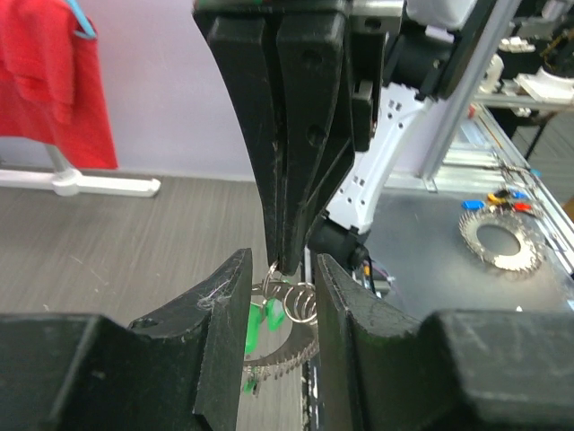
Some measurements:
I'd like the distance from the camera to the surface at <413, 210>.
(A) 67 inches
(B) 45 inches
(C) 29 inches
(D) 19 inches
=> C
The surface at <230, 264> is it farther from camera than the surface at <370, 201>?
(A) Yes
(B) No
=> B
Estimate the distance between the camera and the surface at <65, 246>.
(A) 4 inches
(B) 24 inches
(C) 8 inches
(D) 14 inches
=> B
